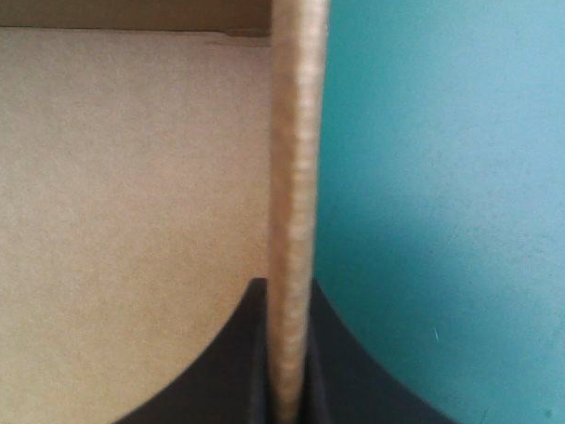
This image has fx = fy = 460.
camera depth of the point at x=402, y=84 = 361 mm
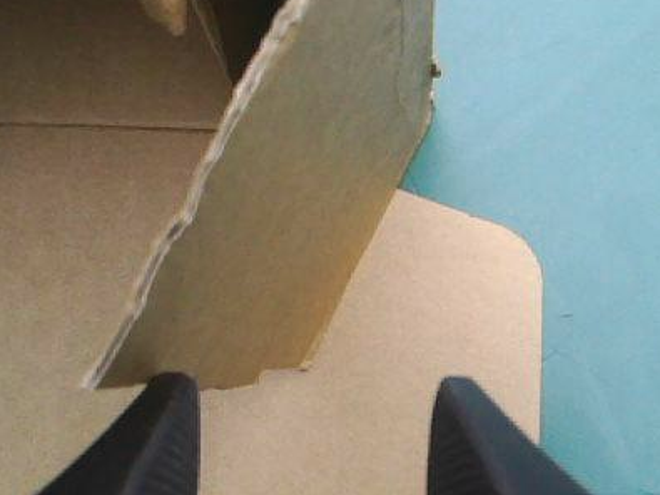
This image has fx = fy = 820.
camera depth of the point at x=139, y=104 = 274 mm
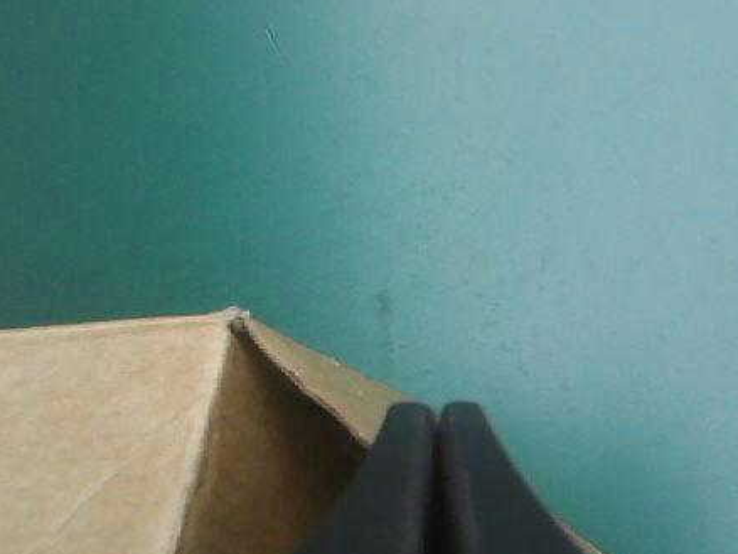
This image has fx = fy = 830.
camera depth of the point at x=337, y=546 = 82 mm
